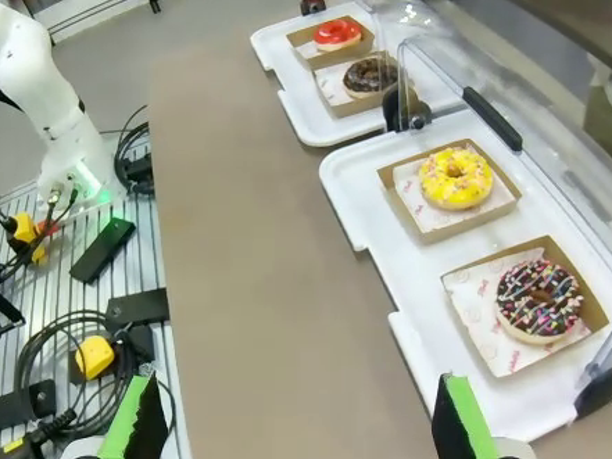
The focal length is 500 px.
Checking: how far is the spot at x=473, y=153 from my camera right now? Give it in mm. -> Its depth is about 642 mm.
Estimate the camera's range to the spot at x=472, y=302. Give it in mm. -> 518 mm or so.
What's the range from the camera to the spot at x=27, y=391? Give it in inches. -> About 27.8 in from the camera.
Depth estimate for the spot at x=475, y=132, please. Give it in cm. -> Roughly 70.1 cm from the viewpoint.
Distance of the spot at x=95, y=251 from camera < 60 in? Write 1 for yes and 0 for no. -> 1
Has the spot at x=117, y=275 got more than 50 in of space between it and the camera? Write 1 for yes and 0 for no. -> 0
